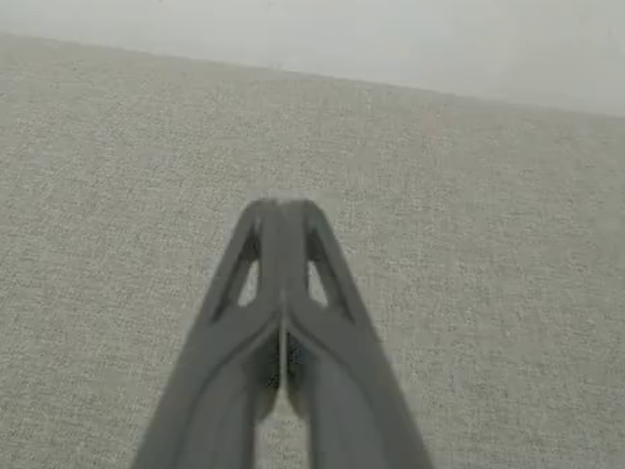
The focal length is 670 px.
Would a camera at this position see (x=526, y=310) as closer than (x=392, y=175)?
Yes

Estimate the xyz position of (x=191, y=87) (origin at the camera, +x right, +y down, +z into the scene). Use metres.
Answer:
(-0.083, -0.100, 0.449)

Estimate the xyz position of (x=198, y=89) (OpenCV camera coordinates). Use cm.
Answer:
(-7.8, -9.8, 44.6)

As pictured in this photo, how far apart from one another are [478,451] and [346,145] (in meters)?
0.199

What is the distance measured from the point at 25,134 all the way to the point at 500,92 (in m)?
0.447

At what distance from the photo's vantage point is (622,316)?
0.326m

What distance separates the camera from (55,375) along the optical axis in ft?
0.874

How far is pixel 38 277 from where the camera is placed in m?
0.299

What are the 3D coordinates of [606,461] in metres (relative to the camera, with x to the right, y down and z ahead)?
(0.111, 0.085, 0.271)

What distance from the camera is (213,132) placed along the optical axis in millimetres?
402

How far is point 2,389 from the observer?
0.260m

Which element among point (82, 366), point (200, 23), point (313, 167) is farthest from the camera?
point (200, 23)

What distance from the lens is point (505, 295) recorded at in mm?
325

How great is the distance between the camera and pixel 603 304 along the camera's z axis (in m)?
0.331

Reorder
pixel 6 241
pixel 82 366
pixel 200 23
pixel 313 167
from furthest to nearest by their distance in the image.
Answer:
pixel 200 23
pixel 313 167
pixel 6 241
pixel 82 366

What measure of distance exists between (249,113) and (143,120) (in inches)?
2.66

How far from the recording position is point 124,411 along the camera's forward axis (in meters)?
0.261

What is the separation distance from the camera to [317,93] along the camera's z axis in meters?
0.460

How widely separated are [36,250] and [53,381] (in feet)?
0.237

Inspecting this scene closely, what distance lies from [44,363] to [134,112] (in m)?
0.191

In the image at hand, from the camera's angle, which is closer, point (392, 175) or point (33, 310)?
point (33, 310)

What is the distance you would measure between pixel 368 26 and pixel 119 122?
0.998 ft

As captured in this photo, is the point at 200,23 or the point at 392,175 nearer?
the point at 392,175
